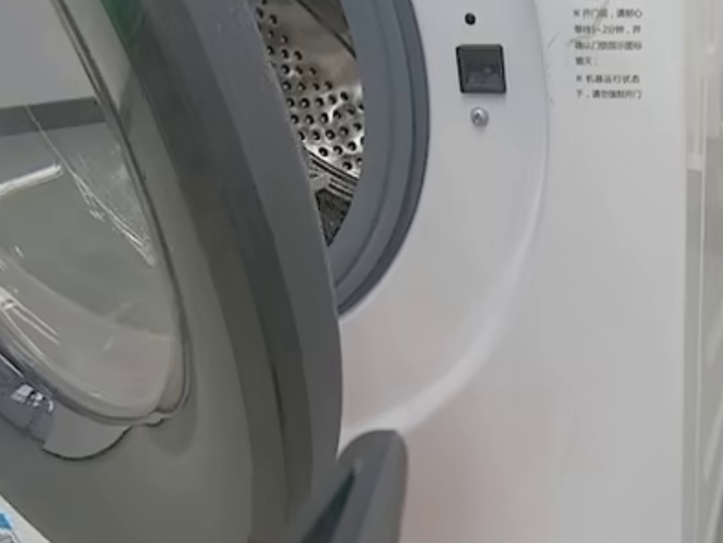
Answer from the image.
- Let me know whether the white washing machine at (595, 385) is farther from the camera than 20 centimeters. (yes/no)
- yes
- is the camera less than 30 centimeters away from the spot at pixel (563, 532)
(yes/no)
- no
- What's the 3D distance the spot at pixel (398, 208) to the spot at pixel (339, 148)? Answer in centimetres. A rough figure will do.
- 5 centimeters
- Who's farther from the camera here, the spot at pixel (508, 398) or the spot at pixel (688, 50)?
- the spot at pixel (508, 398)
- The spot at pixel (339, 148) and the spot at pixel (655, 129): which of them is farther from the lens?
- the spot at pixel (339, 148)
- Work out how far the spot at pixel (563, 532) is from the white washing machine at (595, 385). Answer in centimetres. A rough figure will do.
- 10 centimeters
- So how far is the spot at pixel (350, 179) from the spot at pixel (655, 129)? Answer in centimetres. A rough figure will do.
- 17 centimeters
